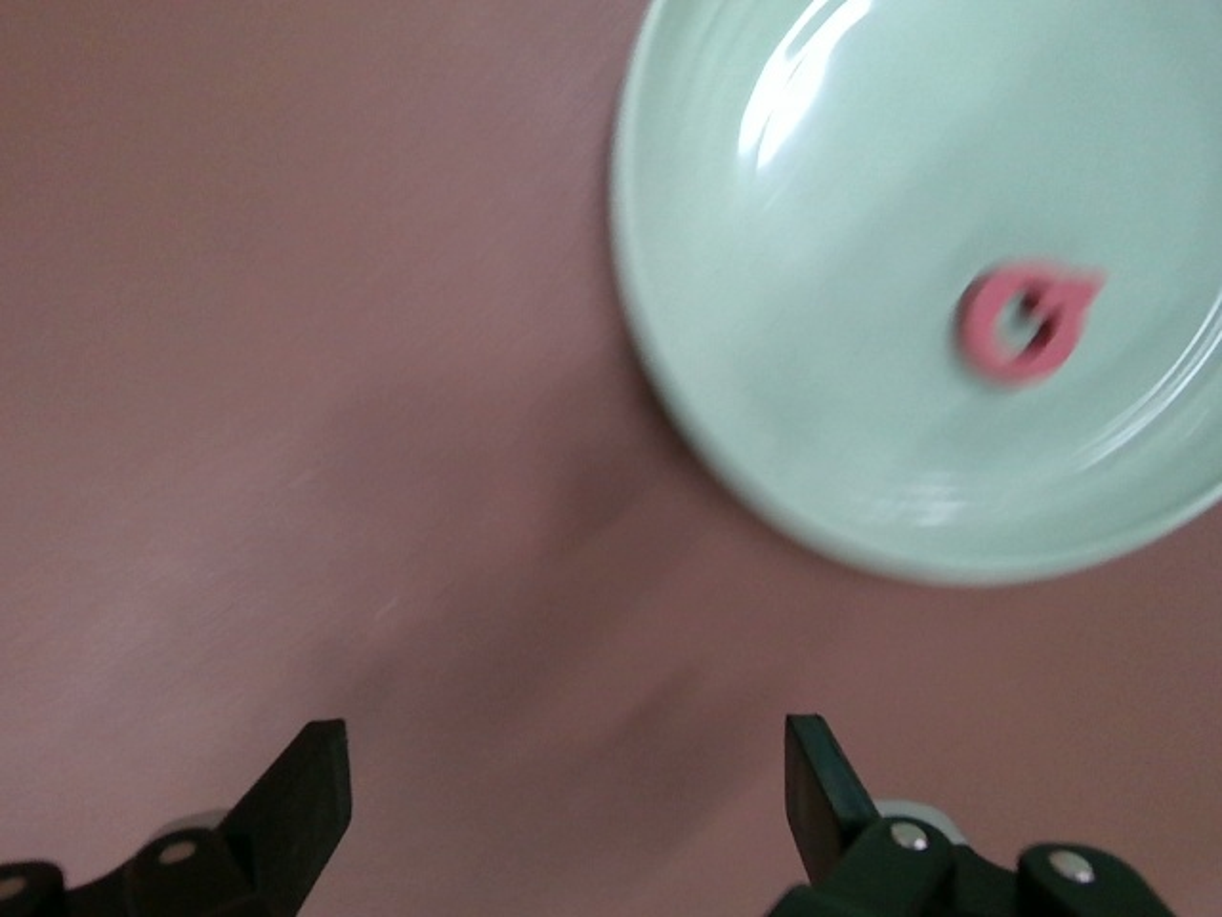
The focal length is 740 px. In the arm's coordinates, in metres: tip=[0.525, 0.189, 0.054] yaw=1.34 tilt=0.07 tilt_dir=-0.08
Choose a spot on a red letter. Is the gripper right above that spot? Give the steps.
Red letter: pixel (1030, 321)
Going straight down, the gripper lands at: (575, 623)
Gap right in the picture ~ 0.127 m
Gap up in the picture ~ 0.088 m
Picture right, in the arm's axes = (cos(yaw), sin(yaw)) = (cos(1.34), sin(1.34)) = (0.229, 0.973)
Picture up, in the arm's axes = (-sin(yaw), cos(yaw)) = (-0.973, 0.229)
Move = gap right * picture right + gap up * picture up = 0.127 * (0.229, 0.973) + 0.088 * (-0.973, 0.229) = (-0.057, 0.144) m
Goal = tip + move = (0.525, 0.189) + (-0.057, 0.144) = (0.468, 0.333) m
Length of the move = sqrt((-0.057)**2 + 0.144**2) = 0.155 m
Lined up (within 0.02 m)? 0.155 >= 0.02, so no
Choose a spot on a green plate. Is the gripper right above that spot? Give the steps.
Green plate: pixel (764, 251)
Going straight down, the gripper lands at: (575, 623)
Gap right in the picture ~ 0.053 m
Gap up in the picture ~ 0.108 m
Picture right, in the arm's axes = (cos(yaw), sin(yaw)) = (cos(1.34), sin(1.34)) = (0.229, 0.973)
Picture up, in the arm's axes = (-sin(yaw), cos(yaw)) = (-0.973, 0.229)
Move = gap right * picture right + gap up * picture up = 0.053 * (0.229, 0.973) + 0.108 * (-0.973, 0.229) = (-0.093, 0.076) m
Goal = tip + move = (0.525, 0.189) + (-0.093, 0.076) = (0.432, 0.265) m
Length of the move = sqrt((-0.093)**2 + 0.076**2) = 0.120 m
Lined up (within 0.02 m)? 0.120 >= 0.02, so no
